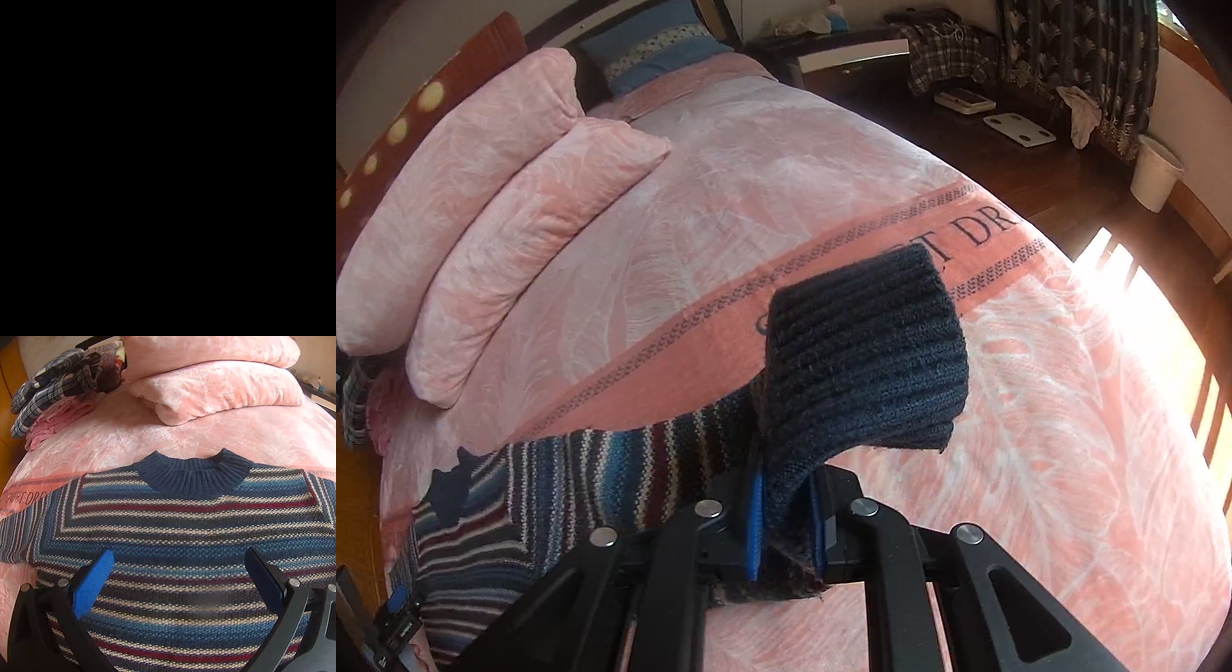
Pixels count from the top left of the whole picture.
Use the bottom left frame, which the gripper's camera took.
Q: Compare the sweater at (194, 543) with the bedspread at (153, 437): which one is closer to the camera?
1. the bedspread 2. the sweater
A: 2.
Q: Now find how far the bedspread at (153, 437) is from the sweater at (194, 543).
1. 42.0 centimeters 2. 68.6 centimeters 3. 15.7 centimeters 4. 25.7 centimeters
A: 4.
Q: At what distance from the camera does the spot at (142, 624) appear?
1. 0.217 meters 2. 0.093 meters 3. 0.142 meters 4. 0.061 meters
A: 3.
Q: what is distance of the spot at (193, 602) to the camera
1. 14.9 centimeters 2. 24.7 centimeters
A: 1.
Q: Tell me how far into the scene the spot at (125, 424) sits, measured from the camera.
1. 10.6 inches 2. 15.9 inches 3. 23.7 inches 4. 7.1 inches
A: 2.
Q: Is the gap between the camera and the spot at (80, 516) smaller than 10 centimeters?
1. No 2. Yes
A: 1.
